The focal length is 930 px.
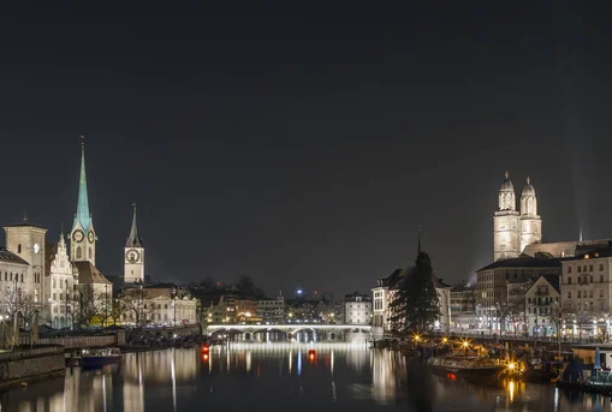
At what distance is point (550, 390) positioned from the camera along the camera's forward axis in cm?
7408

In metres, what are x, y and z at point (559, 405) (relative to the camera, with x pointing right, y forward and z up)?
(17.94, 65.51, -14.12)

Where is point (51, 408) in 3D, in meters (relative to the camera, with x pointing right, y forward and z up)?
(-17.42, 63.00, -13.88)

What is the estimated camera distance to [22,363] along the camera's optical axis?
248 ft

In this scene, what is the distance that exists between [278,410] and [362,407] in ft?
20.3

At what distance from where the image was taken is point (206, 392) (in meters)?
78.0

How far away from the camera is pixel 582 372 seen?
244 ft

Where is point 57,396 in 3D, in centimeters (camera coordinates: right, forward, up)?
(-1879, 6964, -1443)

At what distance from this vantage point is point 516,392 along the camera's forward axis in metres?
74.6

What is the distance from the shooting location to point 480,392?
76.5 m

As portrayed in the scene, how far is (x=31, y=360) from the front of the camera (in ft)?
257

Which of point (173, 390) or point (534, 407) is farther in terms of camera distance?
point (173, 390)

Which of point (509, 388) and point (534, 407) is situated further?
point (509, 388)

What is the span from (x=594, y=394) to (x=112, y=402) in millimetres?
36272

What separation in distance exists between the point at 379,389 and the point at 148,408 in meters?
22.7

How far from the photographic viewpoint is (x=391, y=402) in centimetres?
7047

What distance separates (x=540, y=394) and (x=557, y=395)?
1.50 meters

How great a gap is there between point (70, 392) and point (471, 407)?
3145cm

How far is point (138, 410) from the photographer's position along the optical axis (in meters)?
64.7

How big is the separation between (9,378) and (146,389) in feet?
37.7
